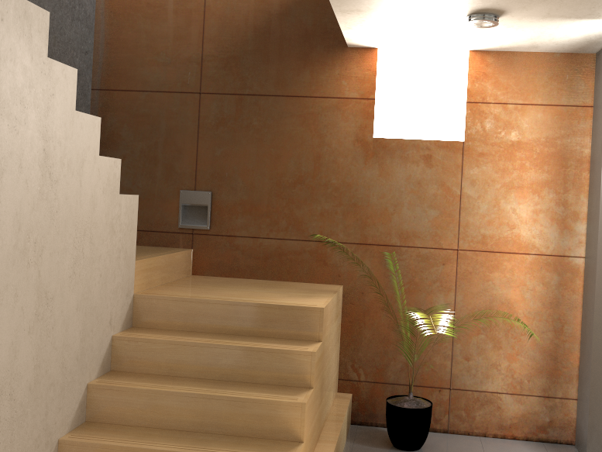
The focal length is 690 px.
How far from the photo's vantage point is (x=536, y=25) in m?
3.74

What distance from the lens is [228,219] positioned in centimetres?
474

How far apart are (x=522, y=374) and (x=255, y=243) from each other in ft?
6.44

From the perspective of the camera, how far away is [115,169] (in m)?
3.46

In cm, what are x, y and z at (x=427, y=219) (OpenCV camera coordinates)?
(84, -4, 452)

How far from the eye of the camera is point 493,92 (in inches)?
174

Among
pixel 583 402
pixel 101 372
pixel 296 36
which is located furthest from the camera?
pixel 296 36

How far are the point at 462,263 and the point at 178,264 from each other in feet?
6.08

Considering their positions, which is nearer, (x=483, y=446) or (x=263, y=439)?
(x=263, y=439)

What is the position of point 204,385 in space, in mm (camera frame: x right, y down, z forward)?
(-463, 770, 3372)

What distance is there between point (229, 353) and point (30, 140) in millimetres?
1416

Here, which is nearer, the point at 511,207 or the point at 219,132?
the point at 511,207

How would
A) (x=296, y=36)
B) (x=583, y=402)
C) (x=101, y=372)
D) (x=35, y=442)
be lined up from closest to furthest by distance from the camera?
(x=35, y=442)
(x=101, y=372)
(x=583, y=402)
(x=296, y=36)

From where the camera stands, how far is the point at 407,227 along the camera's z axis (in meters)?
4.54

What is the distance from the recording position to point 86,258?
3227mm

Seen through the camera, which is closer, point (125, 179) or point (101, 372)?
point (101, 372)

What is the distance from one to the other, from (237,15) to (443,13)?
1627 millimetres

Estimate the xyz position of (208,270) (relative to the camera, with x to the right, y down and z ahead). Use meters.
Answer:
(-0.63, 0.30, 4.77)

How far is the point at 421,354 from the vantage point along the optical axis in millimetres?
4555

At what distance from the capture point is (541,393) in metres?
4.44

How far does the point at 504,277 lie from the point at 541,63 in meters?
1.41

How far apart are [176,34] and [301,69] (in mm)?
919

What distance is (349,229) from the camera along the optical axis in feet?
15.1
